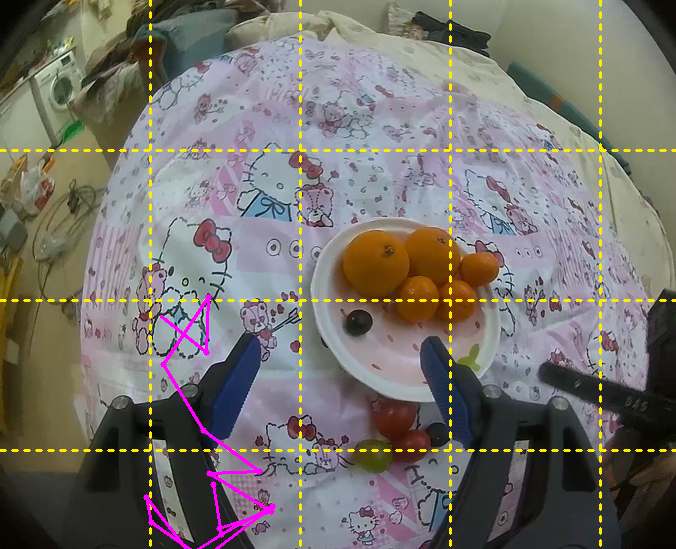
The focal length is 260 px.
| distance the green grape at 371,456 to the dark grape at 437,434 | 6.4 centimetres |
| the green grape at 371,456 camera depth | 16.2 centimetres |
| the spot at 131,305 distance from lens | 18.4 centimetres |
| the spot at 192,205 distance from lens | 23.4 centimetres |
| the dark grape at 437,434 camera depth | 18.2 centimetres |
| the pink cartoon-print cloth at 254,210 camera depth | 25.6 centimetres |
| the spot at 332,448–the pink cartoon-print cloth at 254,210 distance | 23.7 centimetres |
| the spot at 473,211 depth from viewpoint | 33.9 centimetres |
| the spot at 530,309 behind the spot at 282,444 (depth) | 10.6 centimetres |
